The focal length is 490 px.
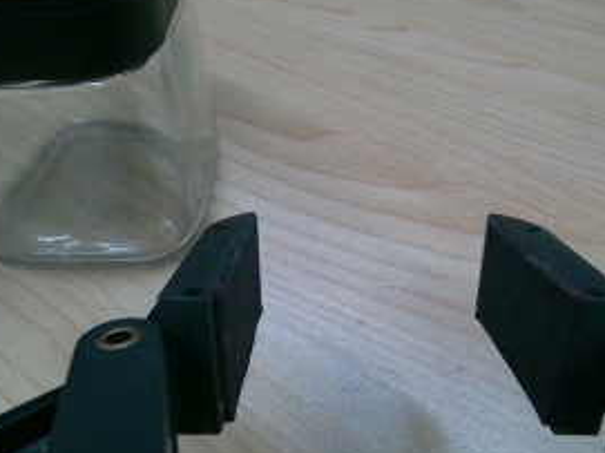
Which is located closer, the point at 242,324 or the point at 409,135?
the point at 242,324

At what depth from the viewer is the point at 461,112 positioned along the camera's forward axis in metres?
0.206

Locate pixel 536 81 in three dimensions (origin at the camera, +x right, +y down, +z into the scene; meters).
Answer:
(0.110, -0.068, 0.221)

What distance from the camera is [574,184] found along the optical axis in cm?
17.6

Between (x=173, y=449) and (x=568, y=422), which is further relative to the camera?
(x=568, y=422)

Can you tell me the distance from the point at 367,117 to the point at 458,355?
0.110 meters

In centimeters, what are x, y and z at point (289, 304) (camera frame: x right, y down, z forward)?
(-0.4, 2.3, 14.4)

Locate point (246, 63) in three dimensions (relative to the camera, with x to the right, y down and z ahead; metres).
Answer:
(-0.026, -0.077, 0.232)

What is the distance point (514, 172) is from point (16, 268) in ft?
0.572

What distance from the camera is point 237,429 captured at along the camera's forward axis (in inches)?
4.73

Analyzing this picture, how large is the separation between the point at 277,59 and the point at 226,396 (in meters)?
0.191

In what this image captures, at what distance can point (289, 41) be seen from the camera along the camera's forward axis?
24.6 cm

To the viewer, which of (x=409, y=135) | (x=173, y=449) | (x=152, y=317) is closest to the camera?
(x=173, y=449)

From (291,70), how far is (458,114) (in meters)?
0.080

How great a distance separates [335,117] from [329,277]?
0.269 feet

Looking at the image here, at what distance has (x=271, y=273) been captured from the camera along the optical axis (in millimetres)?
151

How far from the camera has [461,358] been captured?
0.131m

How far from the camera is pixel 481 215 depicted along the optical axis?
16.6 cm

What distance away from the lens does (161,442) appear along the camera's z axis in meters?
0.051

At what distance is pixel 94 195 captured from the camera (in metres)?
0.148

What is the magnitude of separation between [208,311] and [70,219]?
0.097 metres

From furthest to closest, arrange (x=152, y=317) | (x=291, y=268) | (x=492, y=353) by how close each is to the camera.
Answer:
1. (x=291, y=268)
2. (x=492, y=353)
3. (x=152, y=317)
